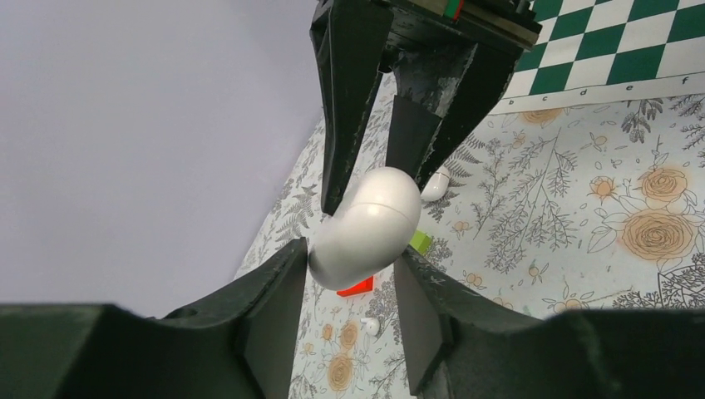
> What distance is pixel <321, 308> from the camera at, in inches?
Approximately 18.8 in.
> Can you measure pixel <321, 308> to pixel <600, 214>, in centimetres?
I get 33.6 cm.
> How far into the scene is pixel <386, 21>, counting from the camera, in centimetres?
Roughly 12.0 cm from the viewpoint.
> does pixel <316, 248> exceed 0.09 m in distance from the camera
yes
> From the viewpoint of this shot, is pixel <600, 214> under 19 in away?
yes
